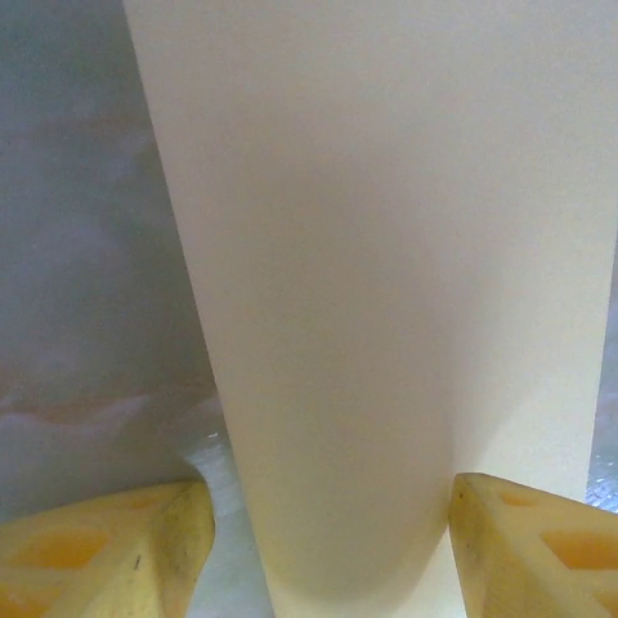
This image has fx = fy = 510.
From the look of it, the paper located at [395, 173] is 3.3 inches from the camera.
To bring the tool in line with the paper, nudge it right.
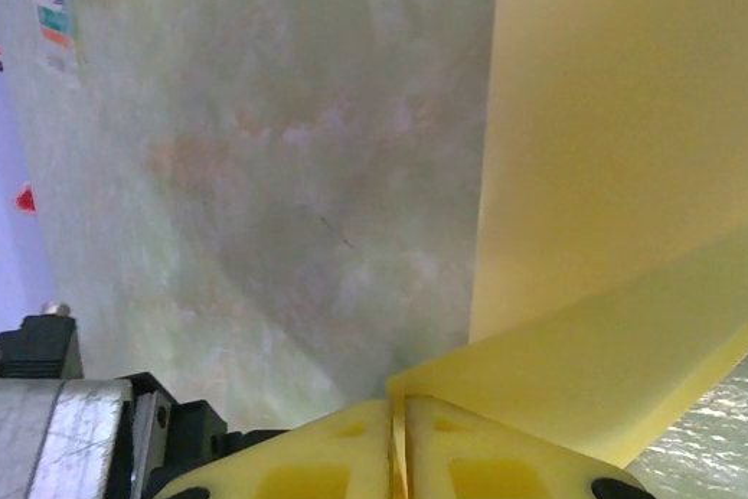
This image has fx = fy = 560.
From the look of it, the yellow paper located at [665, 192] is 3.9 inches from the camera.
To bring the tool in line with the yellow paper, nudge it right.
